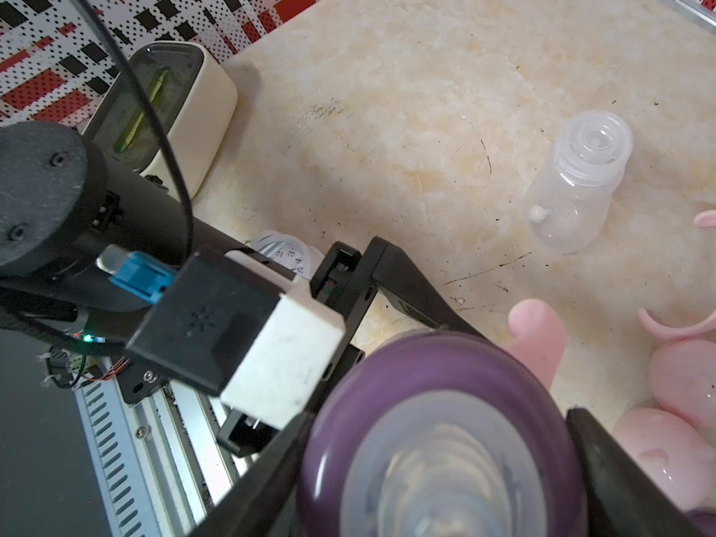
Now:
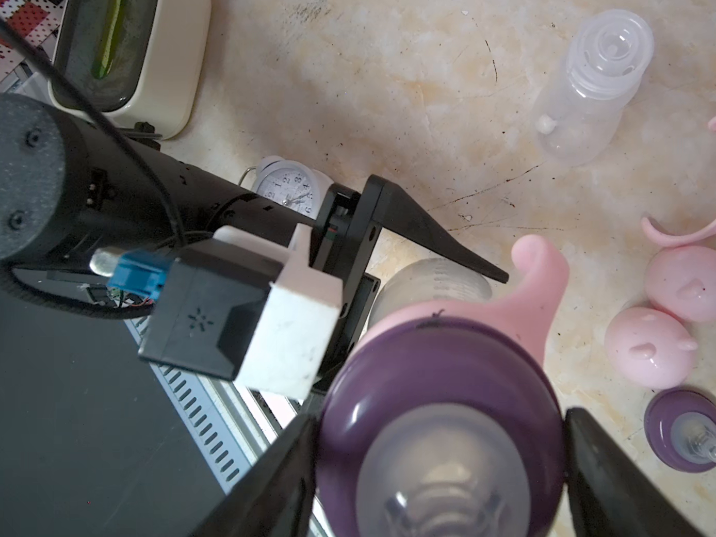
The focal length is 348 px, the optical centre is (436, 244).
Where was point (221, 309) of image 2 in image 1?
moved
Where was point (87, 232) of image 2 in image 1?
moved
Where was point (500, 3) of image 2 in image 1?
[494, 111]
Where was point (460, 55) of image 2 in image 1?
[457, 151]
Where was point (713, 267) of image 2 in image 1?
out of view
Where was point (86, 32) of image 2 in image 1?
[119, 114]
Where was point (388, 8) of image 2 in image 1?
[394, 110]
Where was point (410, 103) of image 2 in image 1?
[409, 189]
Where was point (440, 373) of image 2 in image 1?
moved
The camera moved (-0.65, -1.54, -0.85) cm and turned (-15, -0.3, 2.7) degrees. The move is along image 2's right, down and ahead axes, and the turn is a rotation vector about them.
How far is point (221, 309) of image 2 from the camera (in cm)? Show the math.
In image 1: it moved, so can't triangulate
Depth by eye: about 9.9 cm
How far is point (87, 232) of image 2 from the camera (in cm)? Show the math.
In image 1: it moved, so can't triangulate
Depth by eye: about 12.6 cm
